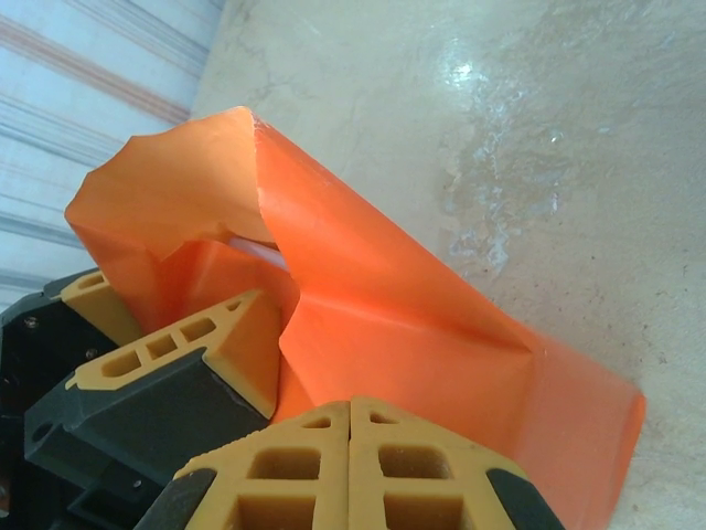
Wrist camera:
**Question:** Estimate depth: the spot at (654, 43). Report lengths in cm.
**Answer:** 23.2 centimetres

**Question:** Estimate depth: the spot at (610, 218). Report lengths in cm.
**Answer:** 22.7 centimetres

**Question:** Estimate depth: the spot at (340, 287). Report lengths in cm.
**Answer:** 10.3 centimetres

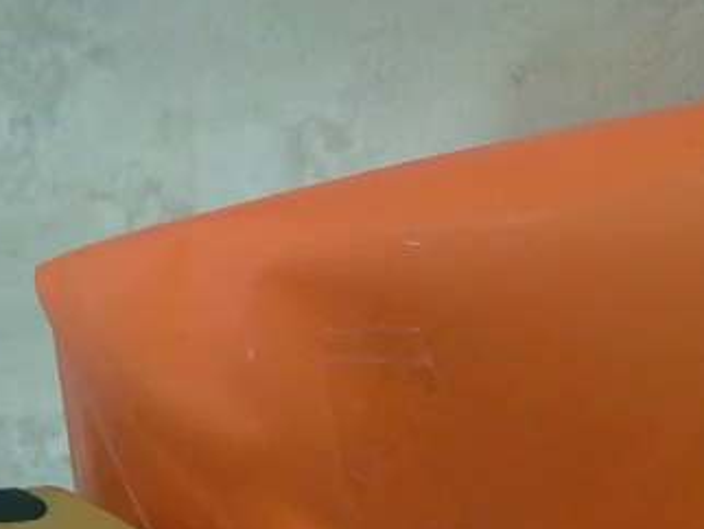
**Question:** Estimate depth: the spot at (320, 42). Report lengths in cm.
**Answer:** 29.7 centimetres

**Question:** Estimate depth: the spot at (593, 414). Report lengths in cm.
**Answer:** 7.6 centimetres

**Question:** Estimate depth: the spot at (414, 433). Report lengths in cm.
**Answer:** 8.9 centimetres

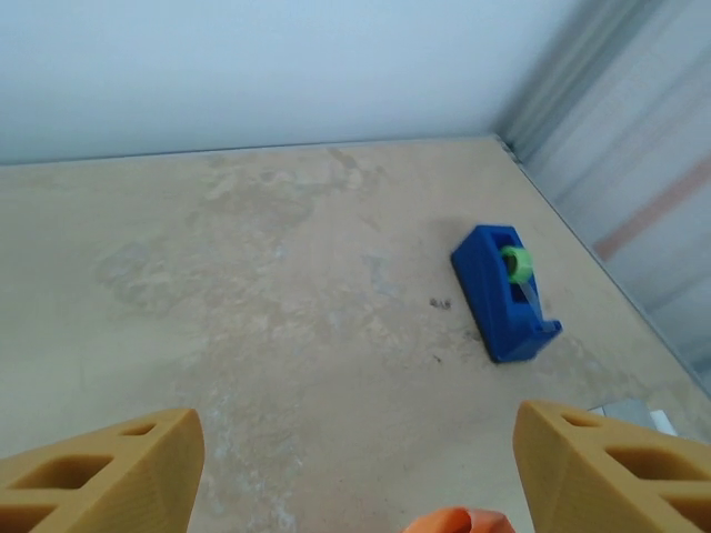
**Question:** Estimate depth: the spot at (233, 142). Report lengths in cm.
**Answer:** 59.8 centimetres

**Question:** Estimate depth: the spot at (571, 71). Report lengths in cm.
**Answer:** 72.2 centimetres

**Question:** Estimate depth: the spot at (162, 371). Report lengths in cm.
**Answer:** 36.5 centimetres

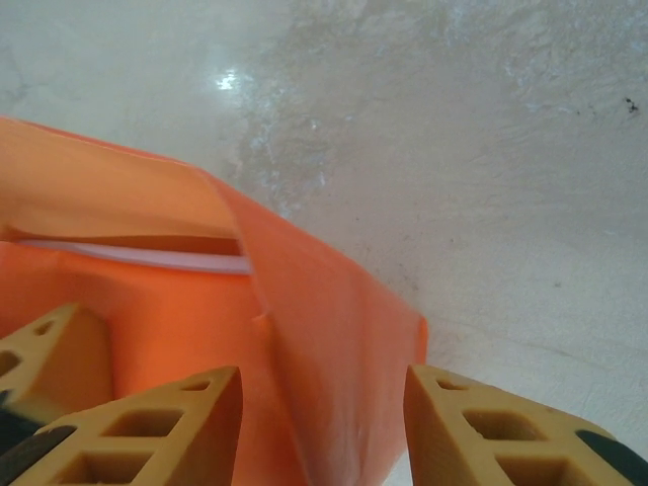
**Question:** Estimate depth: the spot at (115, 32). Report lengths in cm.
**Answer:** 38.8 centimetres

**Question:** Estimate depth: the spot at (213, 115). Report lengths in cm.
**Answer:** 32.4 centimetres

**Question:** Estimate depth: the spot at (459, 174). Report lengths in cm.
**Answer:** 24.4 centimetres

